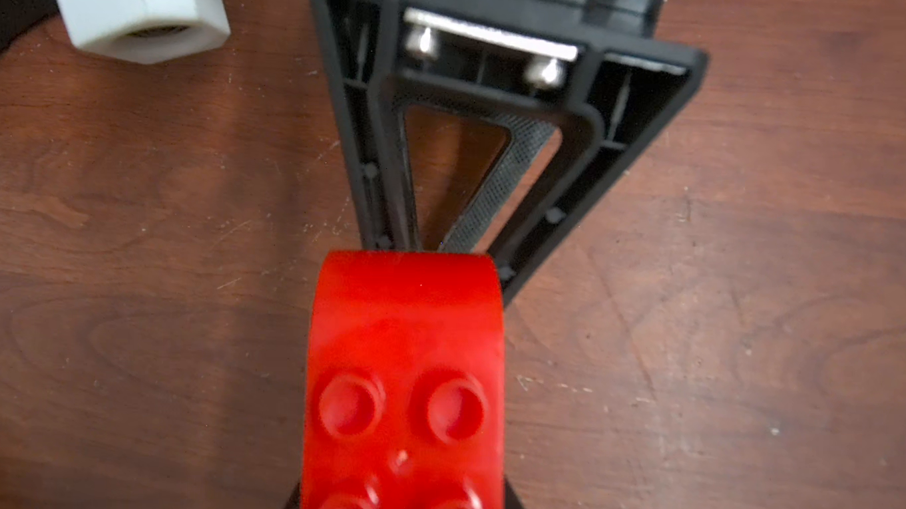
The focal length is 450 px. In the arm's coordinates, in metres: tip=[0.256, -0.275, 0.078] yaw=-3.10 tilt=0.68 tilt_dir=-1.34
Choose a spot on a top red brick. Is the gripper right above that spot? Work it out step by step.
Top red brick: at (401, 370)
Going straight down, the gripper lands at: (405, 481)
Error right in the image ≈ 0.004 m
Error up in the image ≈ 0.024 m
Image right, in the arm's axes = (cos(yaw), sin(yaw)) = (cos(-3.10), sin(-3.10)) = (-0.999, -0.042)
Image up, in the arm's axes = (-sin(yaw), cos(yaw)) = (0.042, -0.999)
Move = error right × image right + error up × image up = 0.004 × (-0.999, -0.042) + 0.024 × (0.042, -0.999) = (-0.003, -0.024) m
New position = tip + move = (0.256, -0.275) + (-0.003, -0.024) = (0.253, -0.299) m
Distance to move = √((-0.003)² + (-0.024)²) = 0.024 m
Lined up (within 0.02 m)? 0.024 ≥ 0.02, so no
